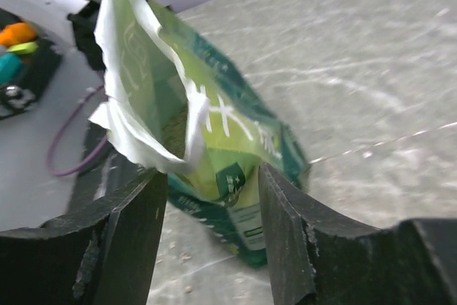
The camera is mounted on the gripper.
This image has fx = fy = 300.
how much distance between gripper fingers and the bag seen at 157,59 It's 68 mm.
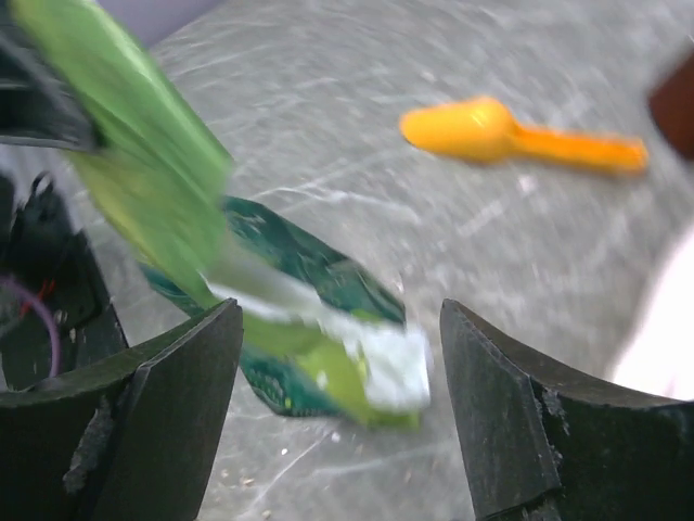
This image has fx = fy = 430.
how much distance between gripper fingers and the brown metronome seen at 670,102 It's 416 mm.
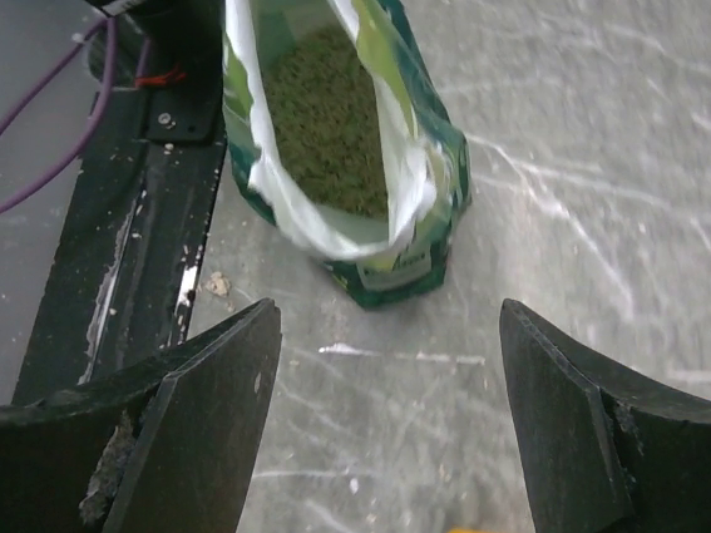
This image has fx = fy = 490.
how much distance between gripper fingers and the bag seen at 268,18 It's 230 mm.
